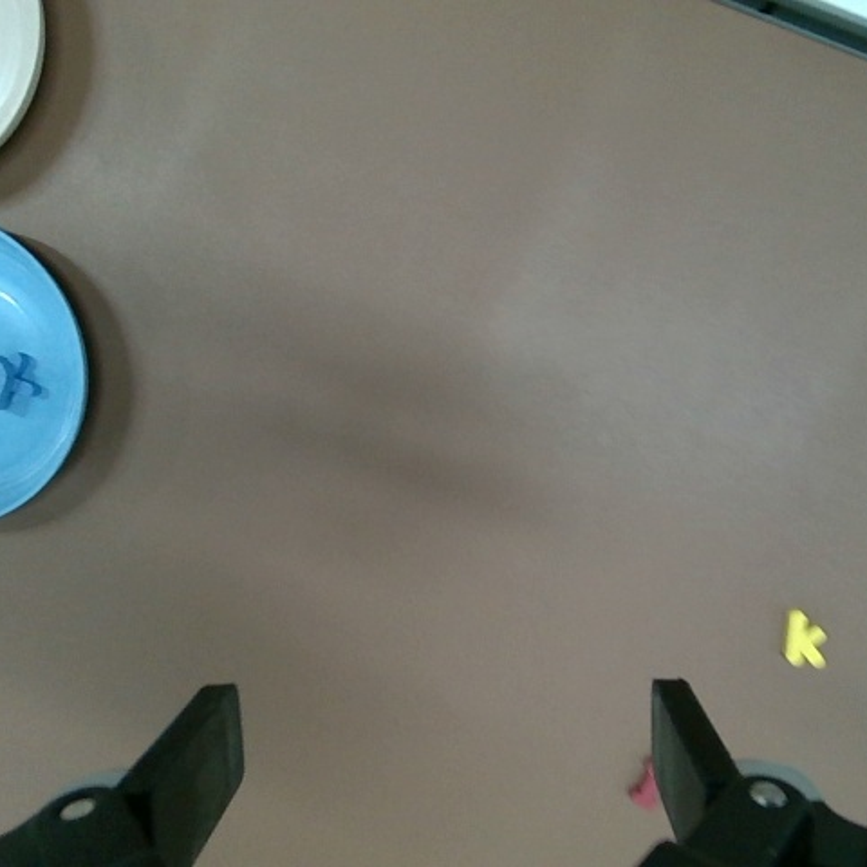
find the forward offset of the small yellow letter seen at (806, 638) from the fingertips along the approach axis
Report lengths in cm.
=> 25.4
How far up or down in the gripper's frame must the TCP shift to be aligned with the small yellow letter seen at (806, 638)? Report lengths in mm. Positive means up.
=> -95
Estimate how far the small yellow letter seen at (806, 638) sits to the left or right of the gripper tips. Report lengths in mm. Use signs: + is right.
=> 207
